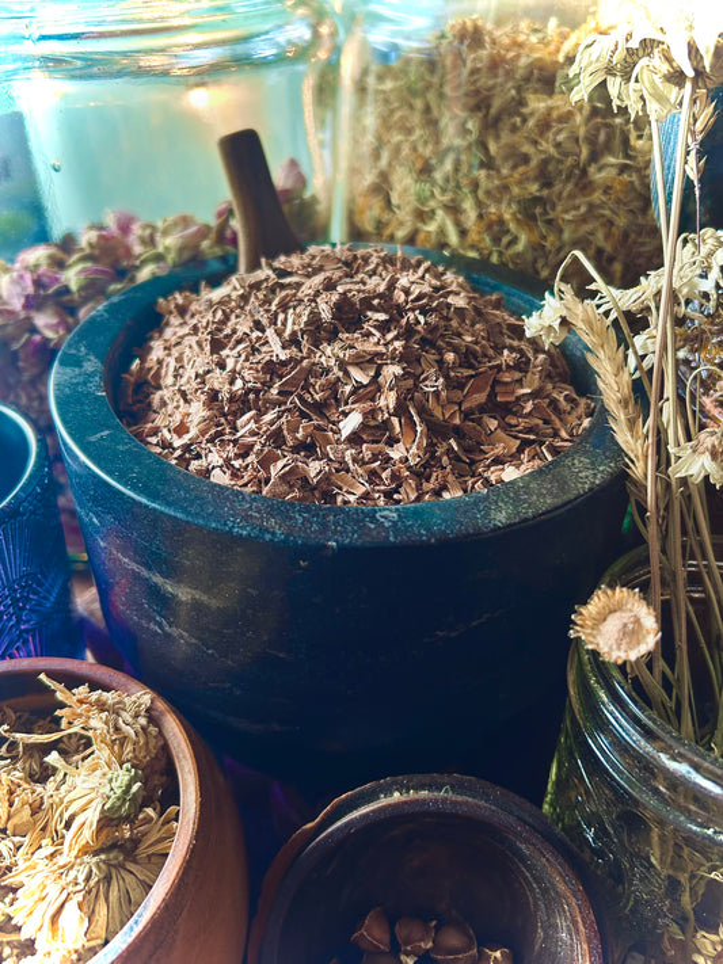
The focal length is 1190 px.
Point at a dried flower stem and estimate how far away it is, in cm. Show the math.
Location: (669, 415)
Edge pixels: (685, 84), (685, 735)
Size in pixels = 735 - 84 = 651 px
Physical size: about 13.9 cm
Depth = focal length * physical size / size in pixels = 1190 * 13.9 / 651 = 25.4 cm
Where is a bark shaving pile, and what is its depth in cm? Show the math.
Location: (349, 384)
Edge pixels: (129, 372), (589, 400)
Size in pixels = sqrt((589 - 129)^2 + (400 - 372)^2) = 461 px
Physical size: about 11.9 cm
Depth = focal length * physical size / size in pixels = 1190 * 11.9 / 461 = 30.7 cm
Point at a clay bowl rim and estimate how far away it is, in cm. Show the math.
Location: (305, 518)
Edge pixels: (53, 408), (619, 473)
Size in pixels = sqrt((619 - 53)^2 + (473 - 408)^2) = 570 px
Physical size: about 13.4 cm
Depth = focal length * physical size / size in pixels = 1190 * 13.4 / 570 = 28.0 cm
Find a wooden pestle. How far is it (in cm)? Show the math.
Location: (254, 201)
Edge pixels: (238, 130), (269, 256)
Size in pixels = sqrt((269 - 238)^2 + (256 - 130)^2) = 130 px
Physical size: about 4.1 cm
Depth = focal length * physical size / size in pixels = 1190 * 4.1 / 130 = 37.5 cm
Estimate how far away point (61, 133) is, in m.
0.379
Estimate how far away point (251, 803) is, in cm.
32.6
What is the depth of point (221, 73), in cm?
38.9
